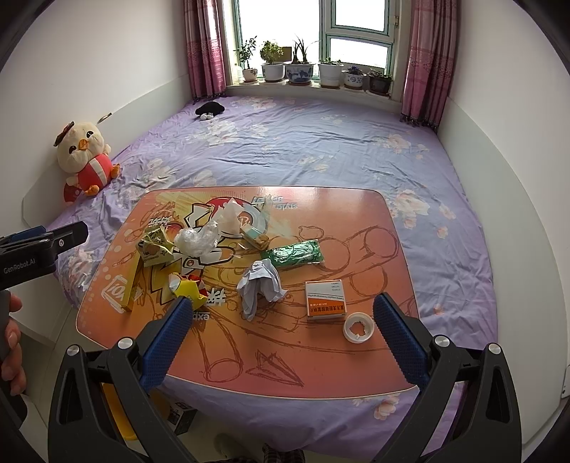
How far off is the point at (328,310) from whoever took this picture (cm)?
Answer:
around 25.3 centimetres
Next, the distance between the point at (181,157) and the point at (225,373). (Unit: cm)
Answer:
around 112.8 centimetres
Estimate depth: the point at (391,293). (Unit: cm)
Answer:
around 27.9 centimetres
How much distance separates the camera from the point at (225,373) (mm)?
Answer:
around 217 millimetres
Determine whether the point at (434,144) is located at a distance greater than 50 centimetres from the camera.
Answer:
yes
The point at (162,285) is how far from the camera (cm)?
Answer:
around 29.9 centimetres
